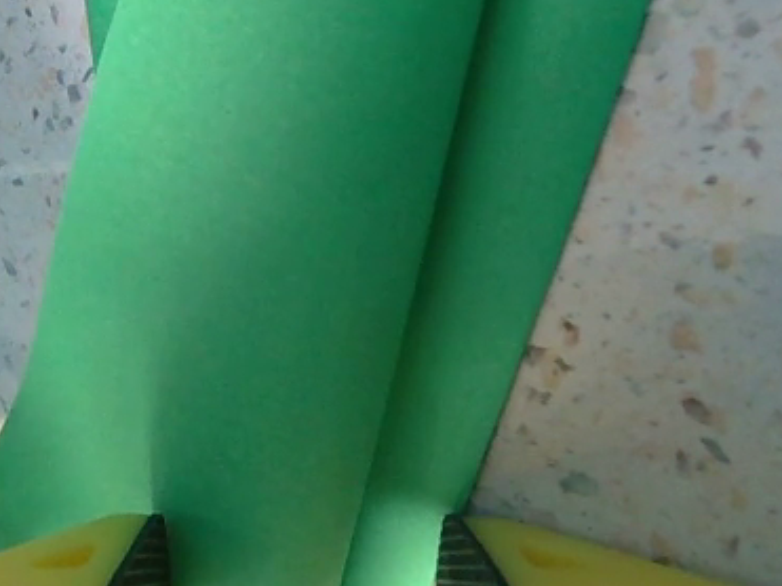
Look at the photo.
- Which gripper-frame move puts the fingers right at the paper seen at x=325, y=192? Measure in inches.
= right 0.1 / up 1.8 / back 0.0
